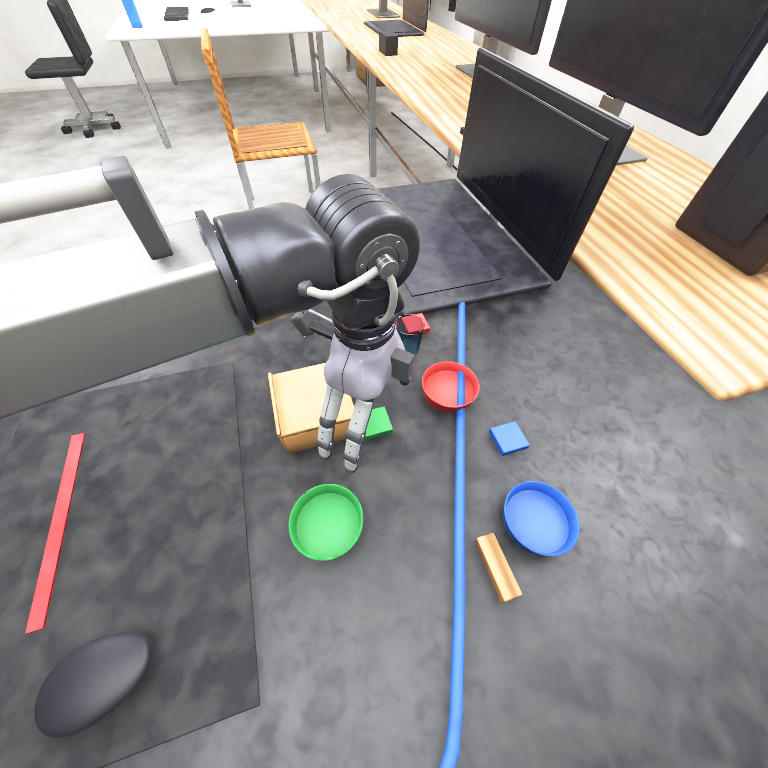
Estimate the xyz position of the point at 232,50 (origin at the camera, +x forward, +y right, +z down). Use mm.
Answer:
(4301, -1831, -4031)

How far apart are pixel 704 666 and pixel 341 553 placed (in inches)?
19.14

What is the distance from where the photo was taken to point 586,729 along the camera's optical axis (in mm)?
417

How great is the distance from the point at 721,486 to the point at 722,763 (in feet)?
1.216

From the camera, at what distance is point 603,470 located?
0.611 m

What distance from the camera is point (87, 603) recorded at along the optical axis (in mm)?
481

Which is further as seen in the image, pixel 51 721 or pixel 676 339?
pixel 676 339

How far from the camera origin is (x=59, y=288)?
18.7 centimetres

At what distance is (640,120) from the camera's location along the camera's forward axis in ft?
7.928

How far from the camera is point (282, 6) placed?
131.49 inches

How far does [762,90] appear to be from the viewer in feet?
5.956

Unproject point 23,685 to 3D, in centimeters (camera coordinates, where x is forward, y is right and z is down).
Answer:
(43.0, -43.6, 36.4)

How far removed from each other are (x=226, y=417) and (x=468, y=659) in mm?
534

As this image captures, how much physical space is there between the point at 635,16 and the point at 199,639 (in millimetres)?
1928

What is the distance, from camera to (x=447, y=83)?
187.7 cm

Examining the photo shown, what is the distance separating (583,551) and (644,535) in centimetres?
10.5

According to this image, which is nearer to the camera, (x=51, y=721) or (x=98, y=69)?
(x=51, y=721)

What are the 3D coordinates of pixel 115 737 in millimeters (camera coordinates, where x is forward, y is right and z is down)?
(404, -305, 402)

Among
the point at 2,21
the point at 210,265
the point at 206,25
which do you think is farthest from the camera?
the point at 2,21

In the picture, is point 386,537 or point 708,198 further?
point 708,198

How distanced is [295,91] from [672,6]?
14.310ft

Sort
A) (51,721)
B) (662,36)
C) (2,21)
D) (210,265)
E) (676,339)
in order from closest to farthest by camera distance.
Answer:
1. (210,265)
2. (51,721)
3. (676,339)
4. (662,36)
5. (2,21)

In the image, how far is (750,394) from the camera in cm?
71.1
